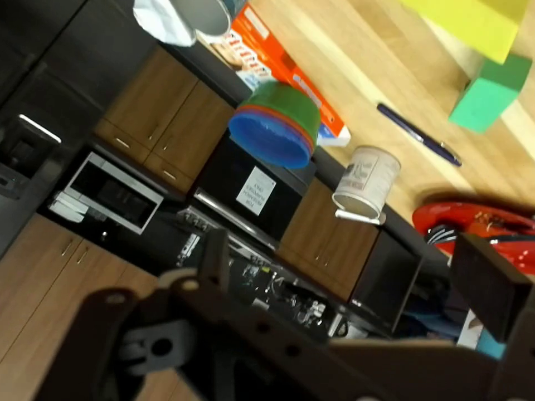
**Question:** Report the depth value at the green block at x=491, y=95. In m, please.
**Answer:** 0.36 m

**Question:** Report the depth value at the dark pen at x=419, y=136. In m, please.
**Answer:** 0.52 m

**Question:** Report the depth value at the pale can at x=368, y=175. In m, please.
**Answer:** 0.59 m

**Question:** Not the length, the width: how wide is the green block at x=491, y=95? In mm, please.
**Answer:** 40 mm

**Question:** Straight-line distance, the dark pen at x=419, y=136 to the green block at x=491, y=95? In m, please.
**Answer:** 0.17 m

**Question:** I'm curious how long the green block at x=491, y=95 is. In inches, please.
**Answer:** 3 in

